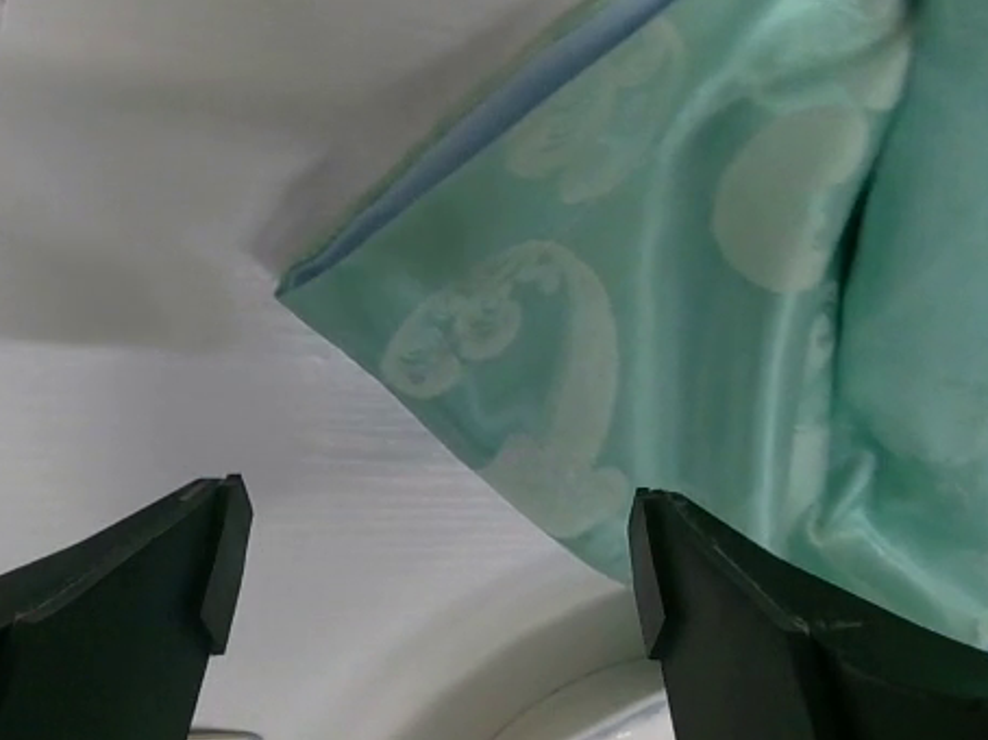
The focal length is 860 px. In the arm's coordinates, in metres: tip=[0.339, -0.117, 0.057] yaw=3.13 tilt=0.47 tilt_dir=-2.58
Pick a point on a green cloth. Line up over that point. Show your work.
Green cloth: pixel (832, 292)
Where the gripper would land: (363, 379)
Offset right in the picture ≈ 0.107 m
Offset up in the picture ≈ 0.008 m
Picture right, in the arm's axes = (cos(yaw), sin(yaw)) = (cos(3.13), sin(3.13)) = (-1.000, 0.012)
Picture up, in the arm's axes = (-sin(yaw), cos(yaw)) = (-0.012, -1.000)
Move = offset right · picture right + offset up · picture up = 0.107 · (-1.000, 0.012) + 0.008 · (-0.012, -1.000) = (-0.107, -0.007) m
Target = tip + move = (0.339, -0.117) + (-0.107, -0.007) = (0.232, -0.124) m
Length of the move = √((-0.107)² + (-0.007)²) = 0.107 m
Lined up before moving (within 0.02 m)? 0.107 ≥ 0.02, so no
